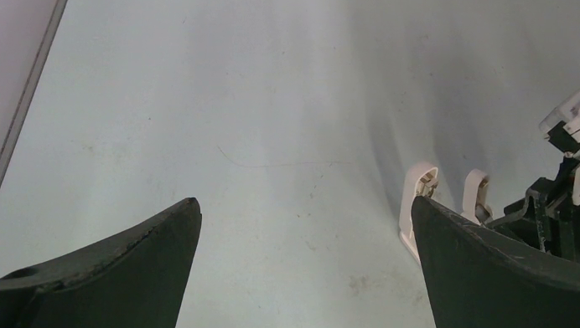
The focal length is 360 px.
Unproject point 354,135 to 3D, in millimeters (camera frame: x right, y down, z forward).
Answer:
(83, -36, 460)

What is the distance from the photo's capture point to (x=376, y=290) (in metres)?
0.384

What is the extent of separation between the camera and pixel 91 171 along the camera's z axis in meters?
0.424

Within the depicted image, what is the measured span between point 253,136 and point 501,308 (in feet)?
1.282

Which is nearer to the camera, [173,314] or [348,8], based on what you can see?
[173,314]

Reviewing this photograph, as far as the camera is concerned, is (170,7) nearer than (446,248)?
No

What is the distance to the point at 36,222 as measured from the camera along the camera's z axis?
398mm

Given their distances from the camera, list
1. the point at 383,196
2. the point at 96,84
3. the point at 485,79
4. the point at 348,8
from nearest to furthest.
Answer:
the point at 383,196 → the point at 96,84 → the point at 485,79 → the point at 348,8

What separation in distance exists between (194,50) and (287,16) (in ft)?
0.486

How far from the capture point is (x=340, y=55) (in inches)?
20.11

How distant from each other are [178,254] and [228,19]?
1.546 feet

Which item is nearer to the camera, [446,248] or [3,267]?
[446,248]

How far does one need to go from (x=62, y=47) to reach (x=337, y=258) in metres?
0.450

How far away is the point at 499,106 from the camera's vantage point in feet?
1.613

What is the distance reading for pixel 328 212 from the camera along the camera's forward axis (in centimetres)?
41.8

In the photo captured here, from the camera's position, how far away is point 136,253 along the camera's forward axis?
95 mm

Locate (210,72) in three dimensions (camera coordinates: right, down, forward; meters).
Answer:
(-0.105, -0.122, 0.487)

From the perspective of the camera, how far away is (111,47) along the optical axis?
1.628 ft

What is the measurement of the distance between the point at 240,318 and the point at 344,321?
107 mm

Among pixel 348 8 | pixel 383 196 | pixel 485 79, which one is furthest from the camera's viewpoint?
pixel 348 8

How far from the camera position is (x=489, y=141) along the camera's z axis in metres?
0.467

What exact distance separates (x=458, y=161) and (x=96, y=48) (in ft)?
1.645

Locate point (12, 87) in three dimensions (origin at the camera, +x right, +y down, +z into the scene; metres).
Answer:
(-0.356, -0.099, 0.482)
